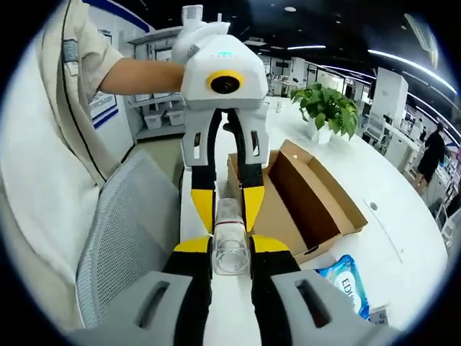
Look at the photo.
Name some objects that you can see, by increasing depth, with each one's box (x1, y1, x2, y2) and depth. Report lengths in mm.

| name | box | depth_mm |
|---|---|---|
| gray mesh chair | [76, 151, 180, 328] | 224 |
| brown cardboard box | [228, 141, 367, 263] | 317 |
| green potted plant | [290, 83, 358, 143] | 540 |
| small white box | [135, 94, 153, 102] | 1928 |
| metal shelf | [128, 93, 183, 109] | 2092 |
| small white box | [144, 112, 162, 130] | 2288 |
| metal shelf | [135, 123, 185, 140] | 2389 |
| small white box | [166, 110, 184, 126] | 2397 |
| small white box | [156, 50, 171, 61] | 2640 |

